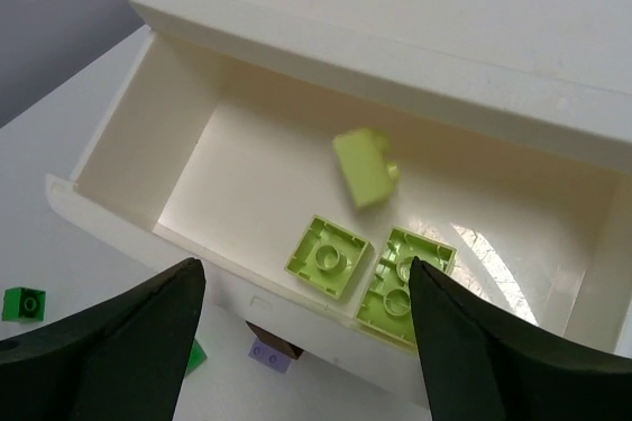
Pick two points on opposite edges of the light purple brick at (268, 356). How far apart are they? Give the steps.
Real size ≈ 3.5 cm
Edges: (251, 346), (287, 367)
Apparent size = sqrt((287 - 251)^2 + (367 - 346)^2) = 42 px
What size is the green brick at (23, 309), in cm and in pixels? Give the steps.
Real size ≈ 3.4 cm
Edges: (22, 322), (25, 288)
Apparent size = sqrt((25 - 22)^2 + (322 - 288)^2) = 34 px
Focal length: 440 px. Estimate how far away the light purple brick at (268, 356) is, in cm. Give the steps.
Depth = focal length * real size / apparent size = 440 * 3.5 / 42 = 36.7 cm
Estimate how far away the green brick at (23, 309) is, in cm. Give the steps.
Depth = focal length * real size / apparent size = 440 * 3.4 / 34 = 44.0 cm
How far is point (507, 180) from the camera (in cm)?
21.7
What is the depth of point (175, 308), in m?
0.121
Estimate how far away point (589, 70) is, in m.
0.149
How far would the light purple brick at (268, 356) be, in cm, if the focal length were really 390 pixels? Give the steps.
Depth = focal length * real size / apparent size = 390 * 3.5 / 42 = 32.5 cm
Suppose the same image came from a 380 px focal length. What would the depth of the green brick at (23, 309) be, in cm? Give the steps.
Depth = focal length * real size / apparent size = 380 * 3.4 / 34 = 38.0 cm
